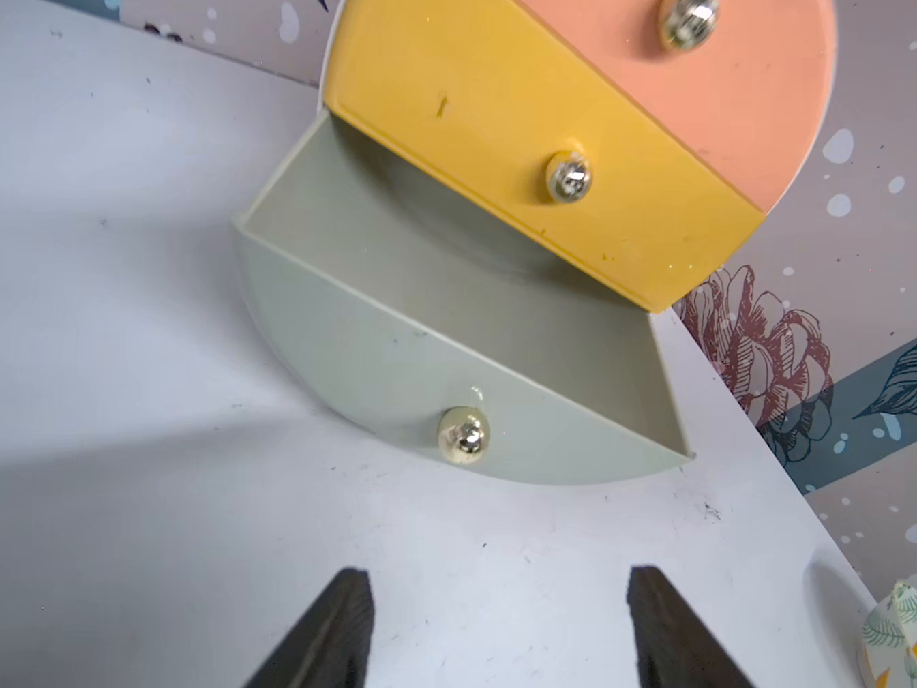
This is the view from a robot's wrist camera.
distance from fingertips to the flowered bowl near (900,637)?
1) 40.7 centimeters
2) 61.0 centimeters
Answer:
1)
How far in the gripper's pointing direction does the round metal knob near (686,12) lie beyond the fingertips?
1) 9.1 centimeters
2) 3.4 centimeters
3) 14.7 centimeters
4) 5.6 centimeters
Answer:
3)
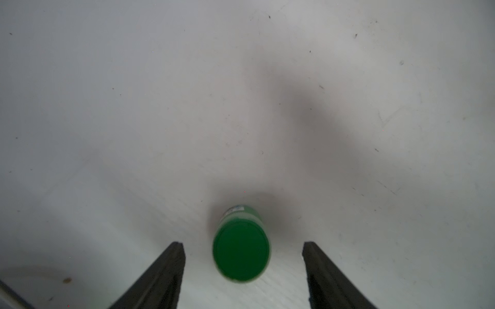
distance from fingertips to the green paint can?
Answer:
0.6 centimeters
